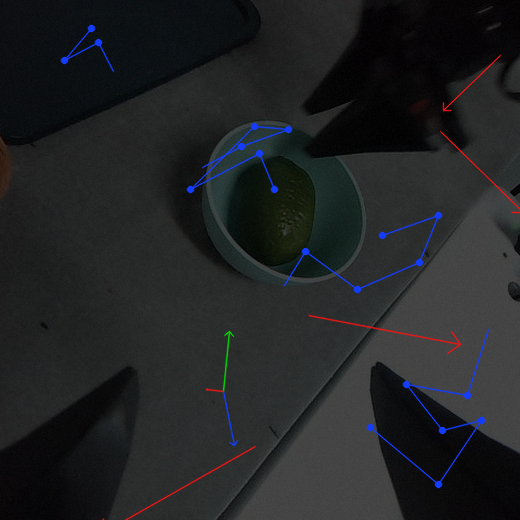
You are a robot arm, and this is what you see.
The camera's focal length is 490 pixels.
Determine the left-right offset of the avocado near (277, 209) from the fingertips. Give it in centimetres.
1.4 cm right
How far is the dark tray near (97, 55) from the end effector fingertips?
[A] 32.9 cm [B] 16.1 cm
[A] 32.9 cm
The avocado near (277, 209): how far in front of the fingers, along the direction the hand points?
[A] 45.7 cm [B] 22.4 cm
[B] 22.4 cm
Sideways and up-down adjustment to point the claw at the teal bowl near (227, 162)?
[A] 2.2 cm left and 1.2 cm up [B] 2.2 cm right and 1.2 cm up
[A] 2.2 cm left and 1.2 cm up
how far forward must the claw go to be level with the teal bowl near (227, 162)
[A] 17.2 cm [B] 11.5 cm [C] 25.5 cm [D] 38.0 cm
[C] 25.5 cm
